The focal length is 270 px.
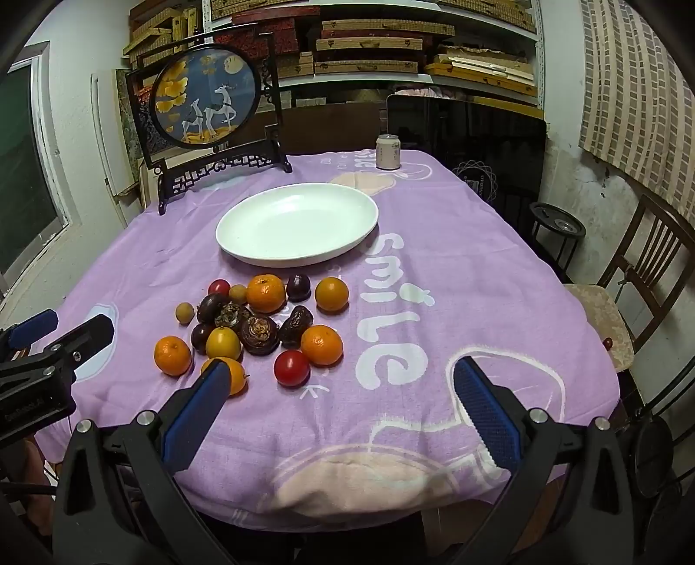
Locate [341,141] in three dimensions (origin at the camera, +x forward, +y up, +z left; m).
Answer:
(1.245, 0.733, 0.016)

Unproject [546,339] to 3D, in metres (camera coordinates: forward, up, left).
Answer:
(0.224, -0.061, -0.218)

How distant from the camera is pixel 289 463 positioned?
16.4 centimetres

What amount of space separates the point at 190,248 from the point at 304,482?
397mm

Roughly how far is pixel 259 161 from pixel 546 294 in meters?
0.765

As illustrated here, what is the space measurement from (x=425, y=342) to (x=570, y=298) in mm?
223

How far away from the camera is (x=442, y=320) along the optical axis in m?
0.266

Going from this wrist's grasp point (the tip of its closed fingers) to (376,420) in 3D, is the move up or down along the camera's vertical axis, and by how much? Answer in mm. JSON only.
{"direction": "down", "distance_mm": 71}

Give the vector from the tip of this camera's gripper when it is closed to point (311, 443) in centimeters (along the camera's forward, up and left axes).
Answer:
(4.7, -8.4, 2.6)

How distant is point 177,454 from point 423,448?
0.171 metres

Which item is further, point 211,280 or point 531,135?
point 531,135

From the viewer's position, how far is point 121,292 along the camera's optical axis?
1.058 feet

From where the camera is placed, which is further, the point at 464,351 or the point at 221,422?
the point at 464,351

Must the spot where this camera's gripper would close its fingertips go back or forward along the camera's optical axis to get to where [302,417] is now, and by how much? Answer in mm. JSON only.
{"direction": "forward", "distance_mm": 65}

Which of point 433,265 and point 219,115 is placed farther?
point 219,115

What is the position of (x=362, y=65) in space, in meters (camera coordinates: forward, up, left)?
(1.004, 1.087, -0.093)

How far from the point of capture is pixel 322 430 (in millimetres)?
184

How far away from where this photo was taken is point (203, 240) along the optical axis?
421 millimetres

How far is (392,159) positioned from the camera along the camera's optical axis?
2.076ft

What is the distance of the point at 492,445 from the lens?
0.066m

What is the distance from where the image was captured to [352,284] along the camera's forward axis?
322 millimetres

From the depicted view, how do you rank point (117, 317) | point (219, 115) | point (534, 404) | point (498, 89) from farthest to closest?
point (498, 89) → point (219, 115) → point (117, 317) → point (534, 404)

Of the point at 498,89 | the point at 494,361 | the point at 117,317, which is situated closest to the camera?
the point at 494,361

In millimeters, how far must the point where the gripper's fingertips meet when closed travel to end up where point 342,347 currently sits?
110

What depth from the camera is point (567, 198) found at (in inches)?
43.47

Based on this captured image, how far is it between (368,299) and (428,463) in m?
0.186

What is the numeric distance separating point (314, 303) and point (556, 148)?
1.734m
